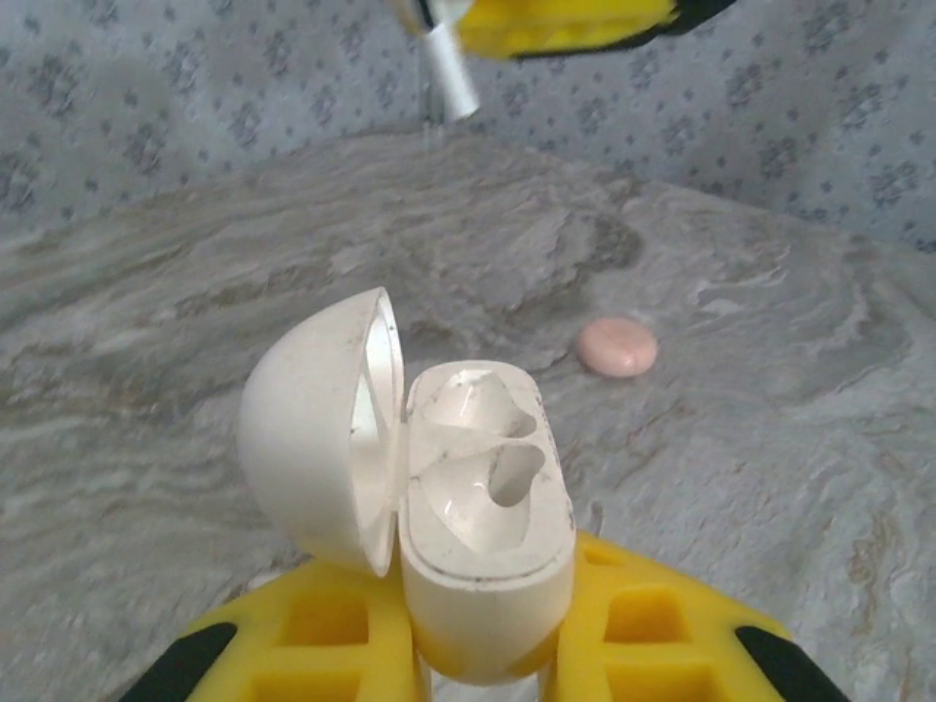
Query: Would you say the pink round disc is wider than 2 centimeters? (yes/no)
Result: Yes.
Query: In comparison to the pink round disc, how is the white charging case located at 483,512 placed relative to the camera: closer or farther?
Result: Closer.
Query: Regarding the picture, is the white charging case located at 483,512 down or up from the pink round disc?
Result: Down.
